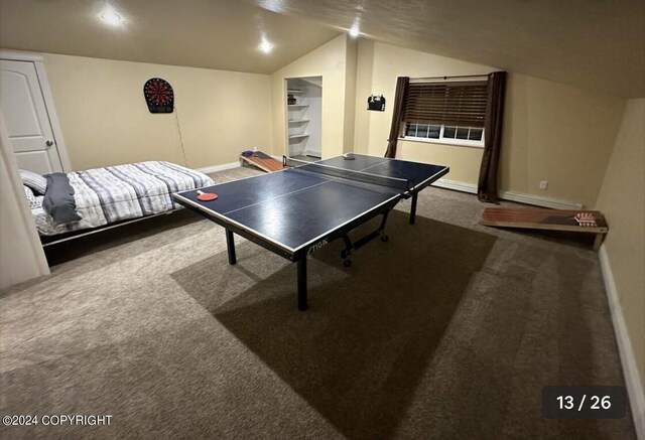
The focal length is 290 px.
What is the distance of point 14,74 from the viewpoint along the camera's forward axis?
372cm

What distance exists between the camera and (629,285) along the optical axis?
204 cm

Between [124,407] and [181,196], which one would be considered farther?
[181,196]

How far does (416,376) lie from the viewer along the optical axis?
5.56ft

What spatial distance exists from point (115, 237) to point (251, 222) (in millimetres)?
2410

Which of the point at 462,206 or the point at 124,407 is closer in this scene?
the point at 124,407

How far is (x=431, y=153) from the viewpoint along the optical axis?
5.25 m

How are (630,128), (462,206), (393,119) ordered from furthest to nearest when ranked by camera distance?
(393,119)
(462,206)
(630,128)

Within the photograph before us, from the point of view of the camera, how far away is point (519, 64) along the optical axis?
10.0 feet

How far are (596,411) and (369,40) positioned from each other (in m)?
5.82

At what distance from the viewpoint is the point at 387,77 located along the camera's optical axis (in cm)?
539

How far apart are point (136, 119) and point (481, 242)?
550 centimetres

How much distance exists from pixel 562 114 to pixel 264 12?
14.2ft

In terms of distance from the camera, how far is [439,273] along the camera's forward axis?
8.77 ft

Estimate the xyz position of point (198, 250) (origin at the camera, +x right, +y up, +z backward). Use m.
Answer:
(-1.30, -0.32, -3.07)

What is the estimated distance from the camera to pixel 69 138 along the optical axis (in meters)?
4.32

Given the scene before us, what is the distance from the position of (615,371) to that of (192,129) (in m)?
6.38

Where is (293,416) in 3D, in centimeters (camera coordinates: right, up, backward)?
(-14, -98, -147)

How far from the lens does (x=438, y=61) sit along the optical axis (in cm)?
474

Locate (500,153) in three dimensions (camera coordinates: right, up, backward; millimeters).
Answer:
(2738, 1024, -4539)

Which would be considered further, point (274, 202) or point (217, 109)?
point (217, 109)

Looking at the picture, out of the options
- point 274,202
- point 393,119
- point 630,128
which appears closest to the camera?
point 274,202

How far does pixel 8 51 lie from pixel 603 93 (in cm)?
732
